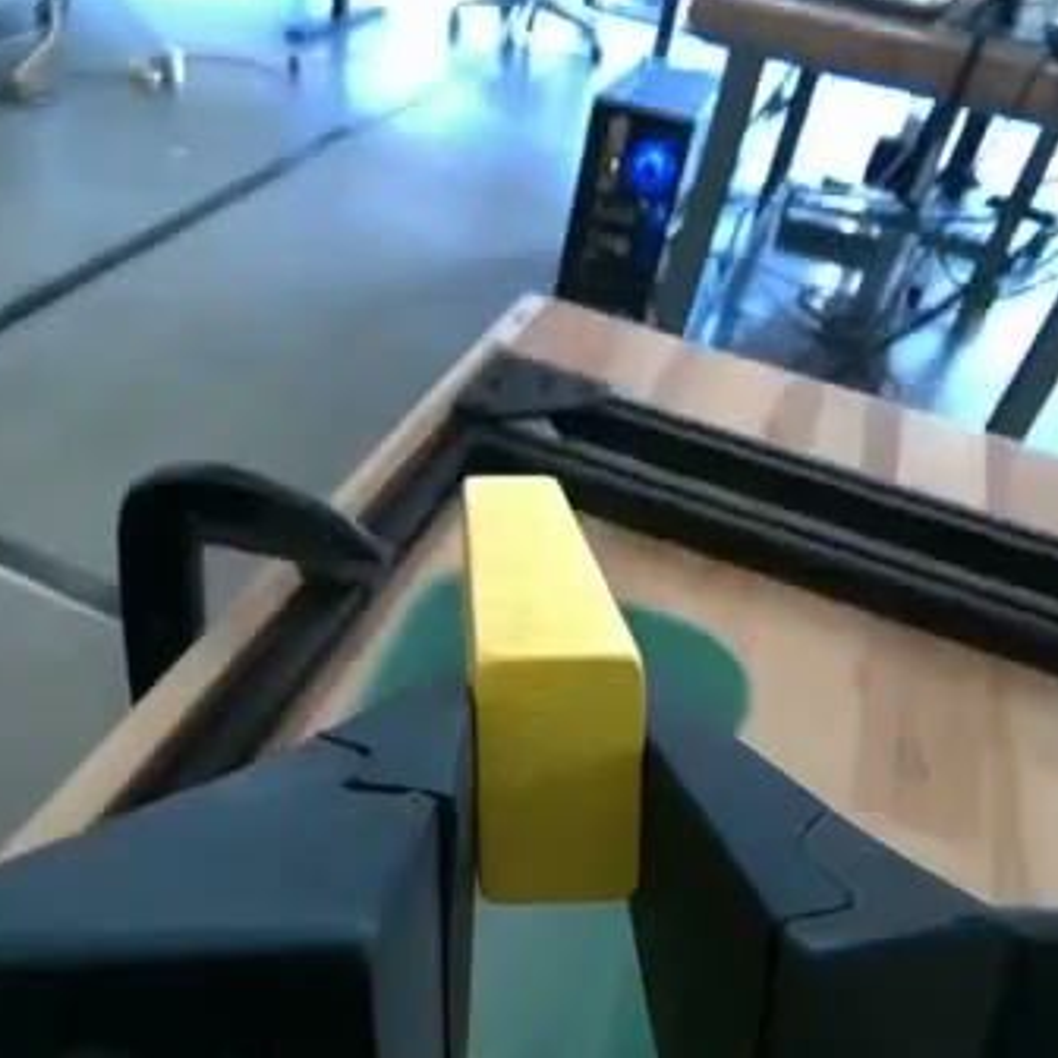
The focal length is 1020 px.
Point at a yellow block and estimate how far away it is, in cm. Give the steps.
Location: (552, 659)
Edge pixels: (474, 692), (643, 683)
Span in the image = √((643 - 474)² + (692 - 683)²) = 169 px
Physical span ≈ 1.5 cm
Distance from the camera = focal length · physical span / span in the image = 1020 · 1.5 / 169 = 9.1 cm
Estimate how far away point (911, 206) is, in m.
2.50
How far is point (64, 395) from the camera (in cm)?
185.5
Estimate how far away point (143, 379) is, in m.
1.92
